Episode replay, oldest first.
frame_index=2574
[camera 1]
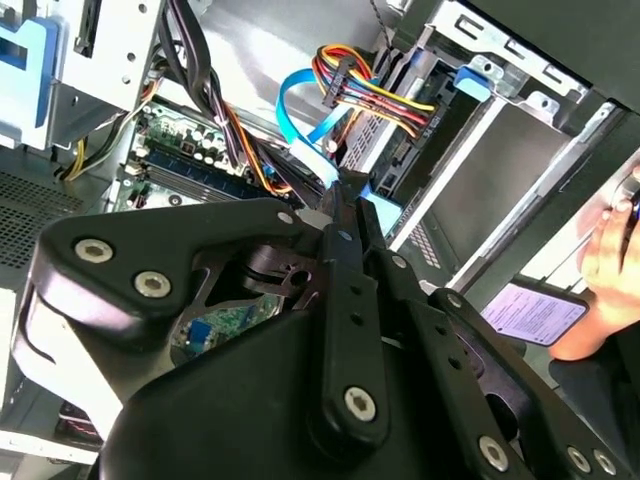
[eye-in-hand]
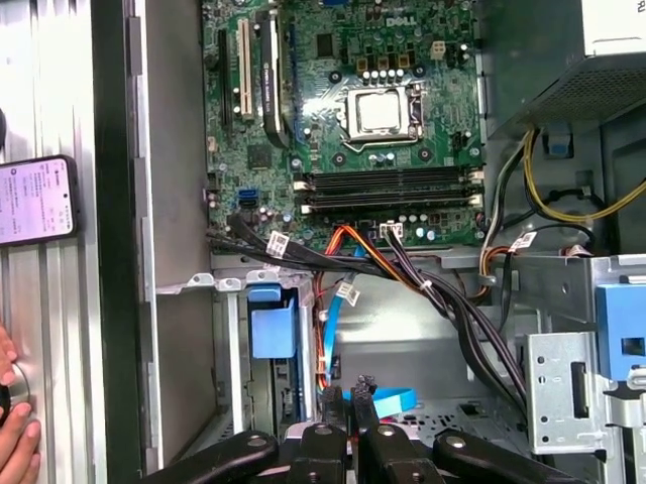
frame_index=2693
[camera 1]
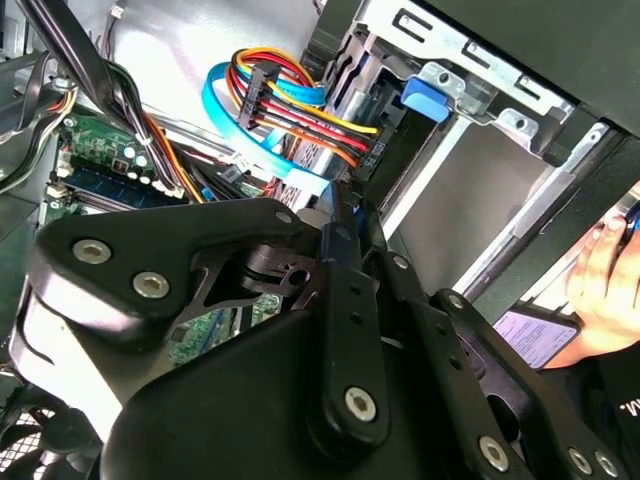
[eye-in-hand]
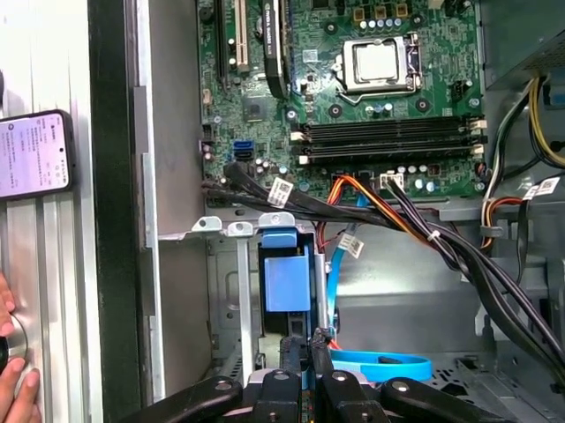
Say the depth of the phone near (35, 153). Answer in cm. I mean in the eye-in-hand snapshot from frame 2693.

About 33.6 cm.

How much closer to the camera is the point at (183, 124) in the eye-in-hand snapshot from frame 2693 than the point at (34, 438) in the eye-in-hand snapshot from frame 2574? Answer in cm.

10.9 cm.

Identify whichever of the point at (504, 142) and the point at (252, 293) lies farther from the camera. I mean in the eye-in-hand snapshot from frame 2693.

The point at (504, 142).

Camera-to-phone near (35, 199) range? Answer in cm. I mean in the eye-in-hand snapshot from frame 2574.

About 38.0 cm.

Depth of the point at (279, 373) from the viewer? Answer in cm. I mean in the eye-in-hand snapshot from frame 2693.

About 11.7 cm.

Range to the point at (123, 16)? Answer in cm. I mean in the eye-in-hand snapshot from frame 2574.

About 20.7 cm.

